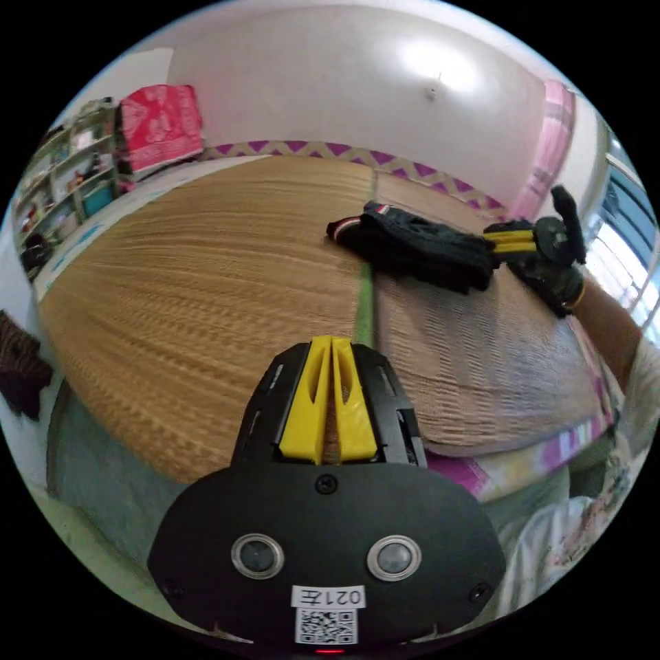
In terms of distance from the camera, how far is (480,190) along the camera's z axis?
133.6 cm

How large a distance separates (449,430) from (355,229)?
1.167ft

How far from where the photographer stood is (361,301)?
0.276 metres

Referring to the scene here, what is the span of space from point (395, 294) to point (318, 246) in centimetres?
17.0

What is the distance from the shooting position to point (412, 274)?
1.133 feet

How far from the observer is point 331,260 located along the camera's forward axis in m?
0.325

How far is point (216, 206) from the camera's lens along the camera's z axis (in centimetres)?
43.6

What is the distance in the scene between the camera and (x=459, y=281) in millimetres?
336

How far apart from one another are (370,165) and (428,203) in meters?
1.137

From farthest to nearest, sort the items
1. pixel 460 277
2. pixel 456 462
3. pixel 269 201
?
pixel 269 201
pixel 460 277
pixel 456 462

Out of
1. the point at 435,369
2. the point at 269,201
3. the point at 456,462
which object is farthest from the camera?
the point at 269,201

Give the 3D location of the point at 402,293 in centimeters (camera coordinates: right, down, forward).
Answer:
(11.7, -7.1, 31.3)

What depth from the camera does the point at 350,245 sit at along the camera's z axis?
356mm

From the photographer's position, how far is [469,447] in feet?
0.554

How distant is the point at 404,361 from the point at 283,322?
15.8cm

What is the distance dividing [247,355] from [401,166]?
220.5 cm

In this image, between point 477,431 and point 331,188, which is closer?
point 477,431

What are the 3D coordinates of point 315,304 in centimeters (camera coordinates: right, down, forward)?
(-2.5, -4.2, 25.8)

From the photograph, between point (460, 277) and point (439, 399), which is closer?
point (439, 399)

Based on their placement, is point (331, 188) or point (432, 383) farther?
point (331, 188)

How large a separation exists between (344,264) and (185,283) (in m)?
0.267

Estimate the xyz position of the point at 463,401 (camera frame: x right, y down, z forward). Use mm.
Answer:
(167, 85, 208)

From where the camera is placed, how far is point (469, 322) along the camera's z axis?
30.2 cm
